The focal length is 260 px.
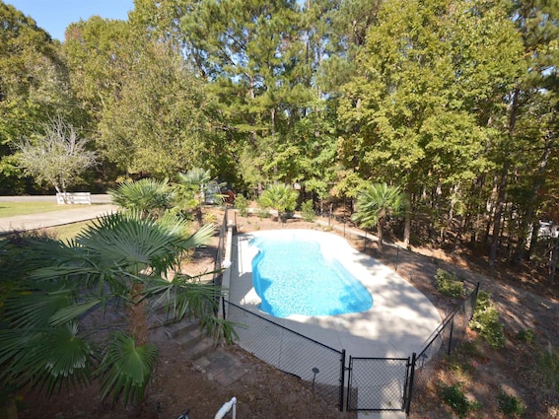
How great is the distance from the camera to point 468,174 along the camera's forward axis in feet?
42.1

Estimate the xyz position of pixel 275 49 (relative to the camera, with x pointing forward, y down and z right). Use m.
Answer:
(19.54, -12.04, -0.24)

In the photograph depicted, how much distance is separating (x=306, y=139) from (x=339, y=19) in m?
8.66

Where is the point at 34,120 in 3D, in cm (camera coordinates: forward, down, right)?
(2512, -833, -2286)

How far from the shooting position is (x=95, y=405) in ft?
14.1

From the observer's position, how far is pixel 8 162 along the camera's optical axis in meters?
24.5

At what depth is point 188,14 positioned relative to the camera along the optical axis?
68.4 ft

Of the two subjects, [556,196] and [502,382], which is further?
[556,196]

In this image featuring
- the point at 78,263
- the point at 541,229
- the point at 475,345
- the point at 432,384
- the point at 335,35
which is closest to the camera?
the point at 78,263

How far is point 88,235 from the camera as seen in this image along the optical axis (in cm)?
466

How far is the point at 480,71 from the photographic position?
12.0 metres

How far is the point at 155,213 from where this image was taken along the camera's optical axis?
1091 centimetres

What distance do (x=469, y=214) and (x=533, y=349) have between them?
13.6m

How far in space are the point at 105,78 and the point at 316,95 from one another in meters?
22.1

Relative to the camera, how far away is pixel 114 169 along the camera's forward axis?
106 ft

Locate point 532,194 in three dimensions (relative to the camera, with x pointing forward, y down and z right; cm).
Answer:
(1390, -82, 1412)

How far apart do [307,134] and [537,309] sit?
17355mm

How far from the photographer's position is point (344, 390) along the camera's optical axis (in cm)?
504

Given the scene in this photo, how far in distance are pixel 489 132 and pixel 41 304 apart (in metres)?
17.3

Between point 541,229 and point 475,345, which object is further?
point 541,229

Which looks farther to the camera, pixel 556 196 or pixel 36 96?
pixel 36 96

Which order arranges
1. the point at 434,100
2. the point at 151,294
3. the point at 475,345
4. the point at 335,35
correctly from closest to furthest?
the point at 151,294, the point at 475,345, the point at 434,100, the point at 335,35

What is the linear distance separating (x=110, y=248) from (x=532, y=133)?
2112 centimetres
